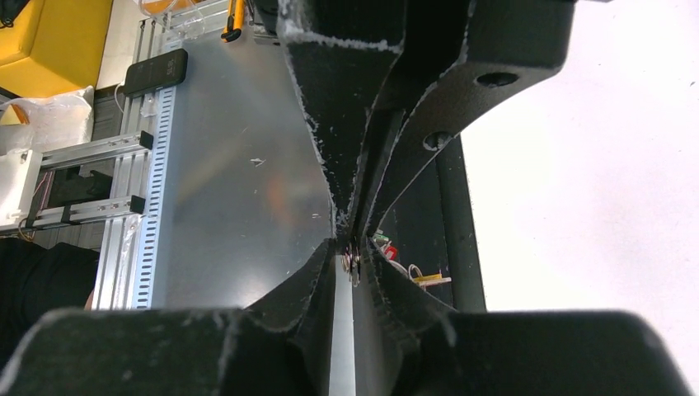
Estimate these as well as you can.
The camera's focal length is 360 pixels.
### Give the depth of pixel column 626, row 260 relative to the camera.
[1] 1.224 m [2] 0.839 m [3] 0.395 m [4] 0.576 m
[3] 0.395 m

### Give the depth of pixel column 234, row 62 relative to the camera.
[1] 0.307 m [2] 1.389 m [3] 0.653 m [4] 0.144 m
[3] 0.653 m

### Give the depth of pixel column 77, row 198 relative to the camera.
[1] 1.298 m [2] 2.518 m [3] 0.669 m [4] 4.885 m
[3] 0.669 m

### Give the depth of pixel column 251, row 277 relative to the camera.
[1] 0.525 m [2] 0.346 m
[1] 0.525 m

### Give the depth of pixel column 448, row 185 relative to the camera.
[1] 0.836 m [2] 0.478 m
[2] 0.478 m

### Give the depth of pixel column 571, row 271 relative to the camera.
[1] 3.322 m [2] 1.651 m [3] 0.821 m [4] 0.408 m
[4] 0.408 m

